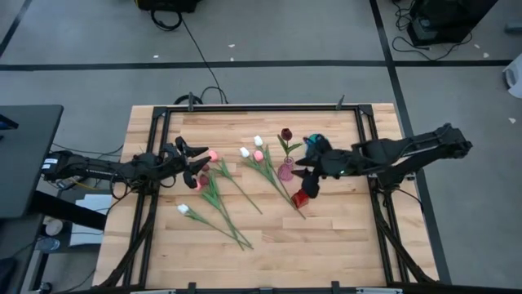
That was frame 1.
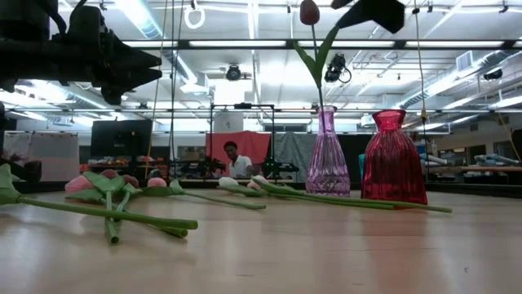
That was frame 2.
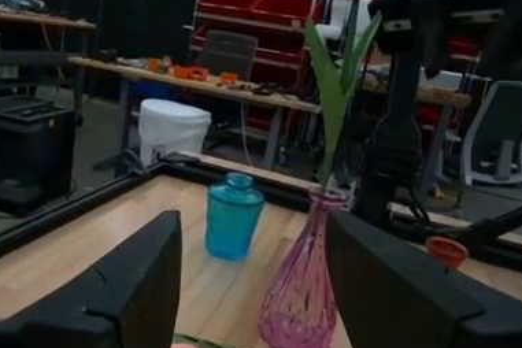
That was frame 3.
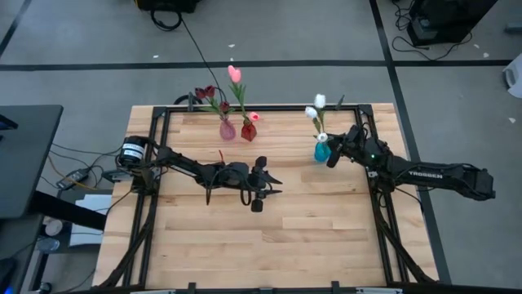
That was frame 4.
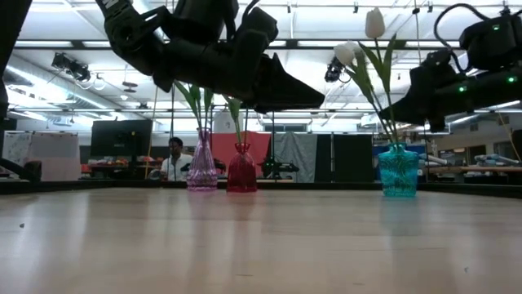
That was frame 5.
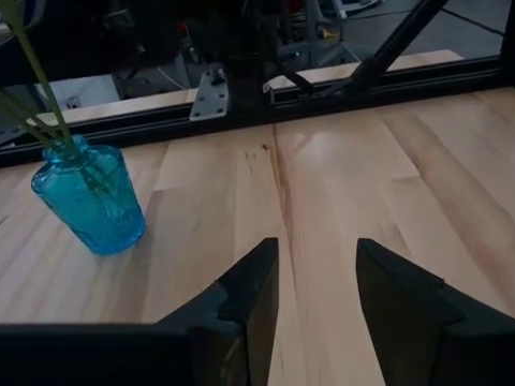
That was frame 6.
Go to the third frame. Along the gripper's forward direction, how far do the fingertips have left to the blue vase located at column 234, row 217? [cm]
Close to 36.9cm.
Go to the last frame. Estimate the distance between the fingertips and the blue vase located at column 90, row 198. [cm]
Distance is 23.7cm.
